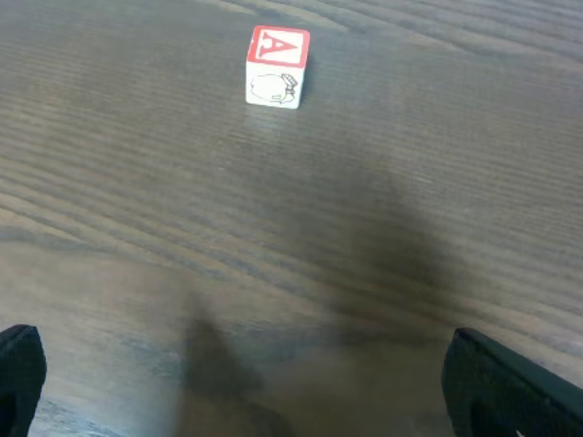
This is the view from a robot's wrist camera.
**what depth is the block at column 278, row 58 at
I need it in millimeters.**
Estimated at 224 millimeters.

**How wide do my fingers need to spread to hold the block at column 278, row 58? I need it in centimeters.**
I'd say 3.0 centimeters.

